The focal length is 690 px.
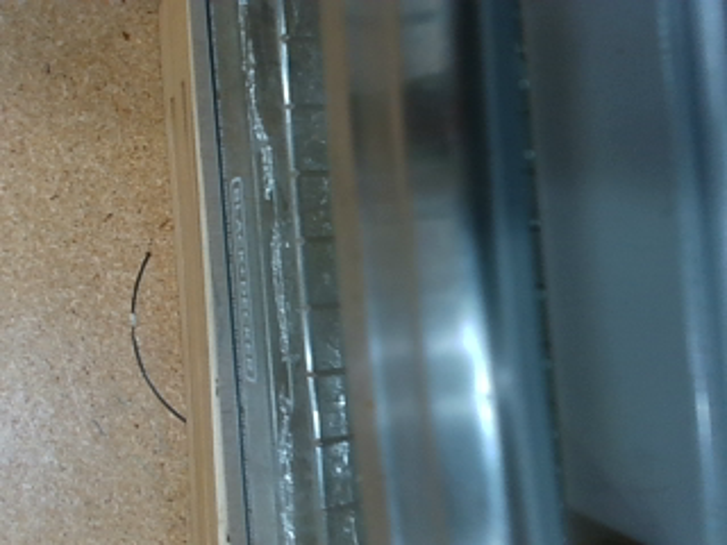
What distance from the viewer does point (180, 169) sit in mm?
279

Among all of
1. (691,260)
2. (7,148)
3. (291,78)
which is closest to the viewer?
(691,260)

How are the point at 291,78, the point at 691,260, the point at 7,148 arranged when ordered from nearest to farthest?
the point at 691,260, the point at 291,78, the point at 7,148

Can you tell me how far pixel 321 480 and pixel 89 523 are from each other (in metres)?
0.12

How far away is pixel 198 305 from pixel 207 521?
81 mm

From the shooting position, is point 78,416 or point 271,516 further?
point 78,416

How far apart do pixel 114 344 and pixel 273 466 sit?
0.10 m

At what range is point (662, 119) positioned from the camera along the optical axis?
0.329 ft

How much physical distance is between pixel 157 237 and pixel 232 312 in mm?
82

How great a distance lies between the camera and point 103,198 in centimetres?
29.1

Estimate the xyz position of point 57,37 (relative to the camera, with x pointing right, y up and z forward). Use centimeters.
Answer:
(-12.9, 9.5, 28.6)

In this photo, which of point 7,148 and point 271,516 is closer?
point 271,516

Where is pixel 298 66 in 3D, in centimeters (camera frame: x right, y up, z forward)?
(-2.4, 6.4, 22.0)

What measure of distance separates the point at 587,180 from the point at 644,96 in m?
0.01

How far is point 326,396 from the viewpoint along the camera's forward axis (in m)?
0.22

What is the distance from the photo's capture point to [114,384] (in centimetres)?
29.1

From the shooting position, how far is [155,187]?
301 mm

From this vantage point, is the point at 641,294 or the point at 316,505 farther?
the point at 316,505

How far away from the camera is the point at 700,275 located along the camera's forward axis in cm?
9.8

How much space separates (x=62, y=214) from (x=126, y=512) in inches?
4.95

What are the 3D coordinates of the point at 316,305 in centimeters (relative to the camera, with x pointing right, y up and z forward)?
(-1.8, -1.1, 22.1)

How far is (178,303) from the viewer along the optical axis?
0.991 feet

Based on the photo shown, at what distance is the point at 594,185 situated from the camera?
0.11 metres
